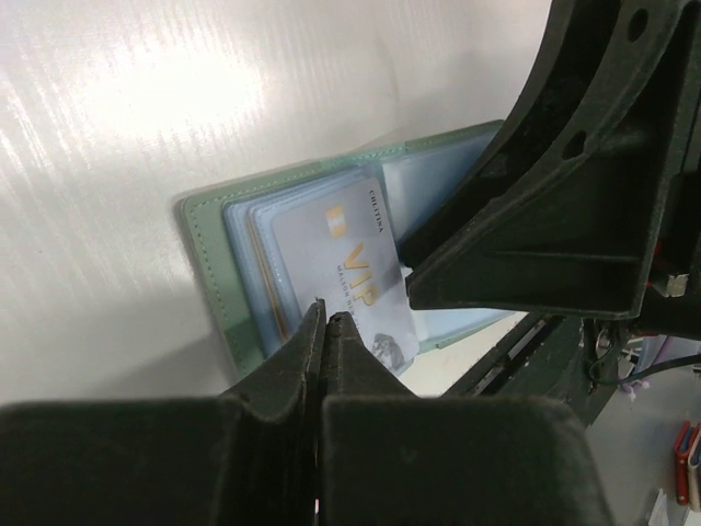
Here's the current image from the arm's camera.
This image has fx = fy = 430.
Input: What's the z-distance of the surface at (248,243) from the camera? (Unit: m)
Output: Its depth is about 0.144 meters.
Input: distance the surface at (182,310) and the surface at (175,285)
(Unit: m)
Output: About 0.009 meters.
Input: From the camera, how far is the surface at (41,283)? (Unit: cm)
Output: Around 11.7 centimeters.
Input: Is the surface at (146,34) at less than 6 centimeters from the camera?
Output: No.
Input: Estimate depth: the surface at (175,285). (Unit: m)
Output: 0.141 meters from the camera.
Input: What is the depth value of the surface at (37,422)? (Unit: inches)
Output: The surface at (37,422) sits about 1.3 inches away.
